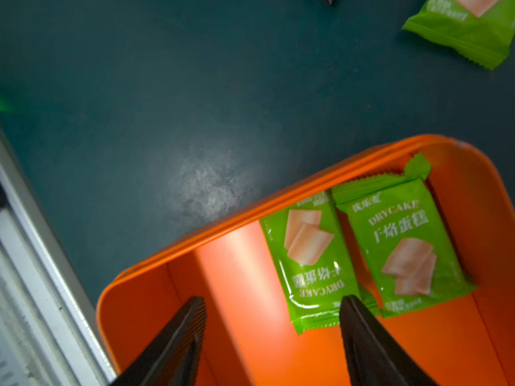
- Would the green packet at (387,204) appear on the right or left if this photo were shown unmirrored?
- Right.
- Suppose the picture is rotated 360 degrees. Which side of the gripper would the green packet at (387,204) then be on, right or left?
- Right.
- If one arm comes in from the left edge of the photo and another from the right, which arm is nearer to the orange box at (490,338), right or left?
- Right.
